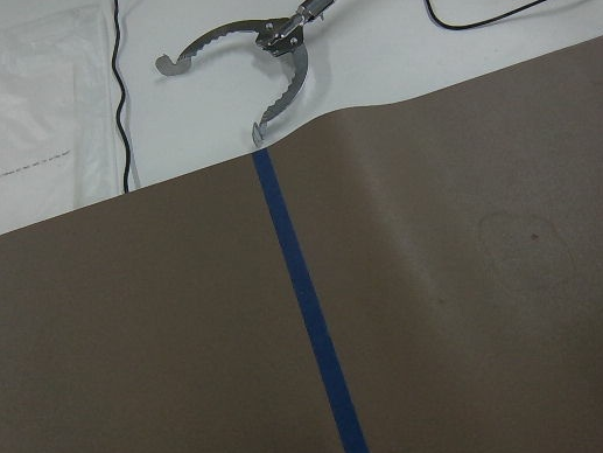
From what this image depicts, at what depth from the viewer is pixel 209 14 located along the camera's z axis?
59.7cm

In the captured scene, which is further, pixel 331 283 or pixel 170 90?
pixel 170 90

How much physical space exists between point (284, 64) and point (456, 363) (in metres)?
0.371

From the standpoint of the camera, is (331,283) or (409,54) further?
(409,54)

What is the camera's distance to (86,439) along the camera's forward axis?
0.258 meters

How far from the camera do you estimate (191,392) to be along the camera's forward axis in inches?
10.31

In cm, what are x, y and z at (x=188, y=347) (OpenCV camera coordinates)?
(-5.7, 6.1, 27.5)

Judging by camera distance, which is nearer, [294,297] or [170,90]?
[294,297]

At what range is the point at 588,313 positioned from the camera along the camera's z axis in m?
0.249

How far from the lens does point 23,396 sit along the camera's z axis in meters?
0.276

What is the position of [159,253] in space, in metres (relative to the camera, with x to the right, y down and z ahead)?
(-0.080, 0.016, 0.309)

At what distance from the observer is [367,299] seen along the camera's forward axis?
0.892ft

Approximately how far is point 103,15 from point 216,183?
402 mm

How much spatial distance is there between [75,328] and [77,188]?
231mm

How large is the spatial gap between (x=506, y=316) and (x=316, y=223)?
110mm

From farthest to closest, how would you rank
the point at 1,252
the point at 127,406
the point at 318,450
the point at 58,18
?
the point at 58,18 → the point at 1,252 → the point at 127,406 → the point at 318,450

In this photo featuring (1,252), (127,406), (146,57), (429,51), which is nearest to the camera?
(127,406)

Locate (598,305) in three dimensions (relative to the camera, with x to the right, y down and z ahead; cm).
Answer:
(14.0, 3.7, 25.0)

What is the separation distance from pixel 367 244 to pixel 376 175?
0.150 feet

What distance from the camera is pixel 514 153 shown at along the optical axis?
0.305 m

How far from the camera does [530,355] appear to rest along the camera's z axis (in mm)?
243

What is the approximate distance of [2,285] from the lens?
0.315m

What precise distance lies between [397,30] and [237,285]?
35.8 cm
